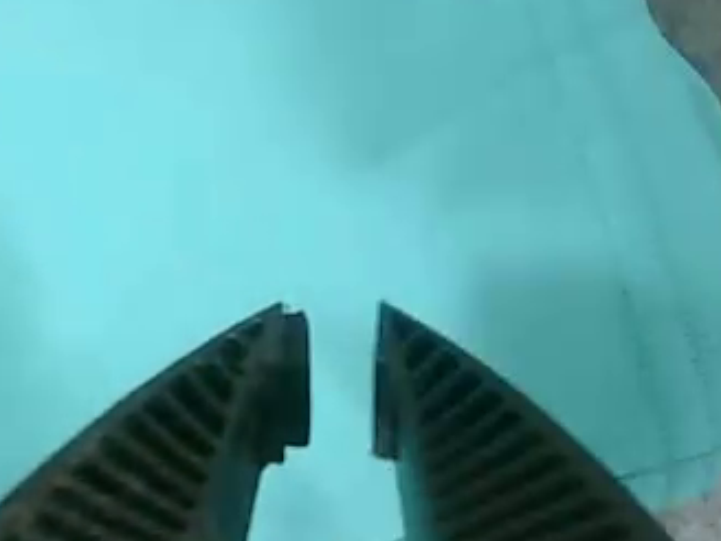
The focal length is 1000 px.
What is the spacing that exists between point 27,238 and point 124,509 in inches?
3.68

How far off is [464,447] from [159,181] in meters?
0.087

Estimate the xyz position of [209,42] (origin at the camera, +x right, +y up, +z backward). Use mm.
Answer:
(-25, 38, -165)

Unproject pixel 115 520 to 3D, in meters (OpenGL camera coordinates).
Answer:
(-0.022, -0.023, -0.094)

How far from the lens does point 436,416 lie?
11.4 cm

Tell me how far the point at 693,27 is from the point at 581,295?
0.311 ft

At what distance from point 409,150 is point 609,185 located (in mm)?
32

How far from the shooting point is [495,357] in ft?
0.538

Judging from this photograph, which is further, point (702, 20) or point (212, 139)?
point (702, 20)

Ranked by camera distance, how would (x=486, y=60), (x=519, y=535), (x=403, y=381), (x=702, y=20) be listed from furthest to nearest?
(x=702, y=20)
(x=486, y=60)
(x=403, y=381)
(x=519, y=535)

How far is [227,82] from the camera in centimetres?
16.6

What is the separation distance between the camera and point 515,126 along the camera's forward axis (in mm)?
158

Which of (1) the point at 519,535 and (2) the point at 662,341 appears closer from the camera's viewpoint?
(1) the point at 519,535

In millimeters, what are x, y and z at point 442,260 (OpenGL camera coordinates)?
(14, 2, -164)

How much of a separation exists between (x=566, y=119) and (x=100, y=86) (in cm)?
7.9

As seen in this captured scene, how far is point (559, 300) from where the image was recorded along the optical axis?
0.526ft

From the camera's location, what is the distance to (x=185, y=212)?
171 mm

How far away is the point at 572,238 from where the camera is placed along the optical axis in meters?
0.159

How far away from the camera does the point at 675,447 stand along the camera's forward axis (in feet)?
0.527

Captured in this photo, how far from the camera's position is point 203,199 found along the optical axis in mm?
170

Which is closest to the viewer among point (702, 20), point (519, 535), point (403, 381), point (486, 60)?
point (519, 535)

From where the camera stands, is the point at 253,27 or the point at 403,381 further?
the point at 253,27
